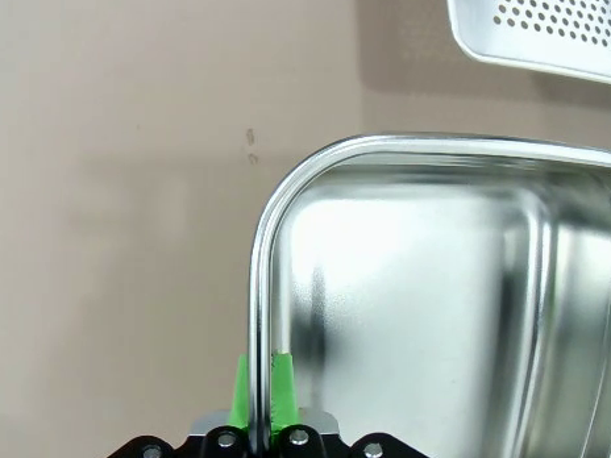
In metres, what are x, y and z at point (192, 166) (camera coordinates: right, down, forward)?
(-0.071, -0.040, 0.295)

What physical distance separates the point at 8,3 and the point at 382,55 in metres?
0.272

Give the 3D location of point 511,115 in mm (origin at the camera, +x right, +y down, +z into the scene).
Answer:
(147, -83, 315)

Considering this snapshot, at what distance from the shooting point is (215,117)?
0.295 metres

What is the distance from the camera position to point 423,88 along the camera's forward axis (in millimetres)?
308

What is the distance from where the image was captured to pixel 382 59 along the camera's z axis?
30.4 centimetres

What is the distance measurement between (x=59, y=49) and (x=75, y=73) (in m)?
0.023

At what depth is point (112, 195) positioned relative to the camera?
0.952 ft

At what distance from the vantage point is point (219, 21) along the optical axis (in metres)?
0.293

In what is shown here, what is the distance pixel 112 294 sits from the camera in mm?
292

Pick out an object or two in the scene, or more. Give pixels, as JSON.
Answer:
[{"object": "empty pan", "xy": [451, 332]}]

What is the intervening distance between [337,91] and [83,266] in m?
0.201

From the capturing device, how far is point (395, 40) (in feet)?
1.000

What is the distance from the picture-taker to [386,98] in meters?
0.306

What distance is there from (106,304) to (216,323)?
0.075m
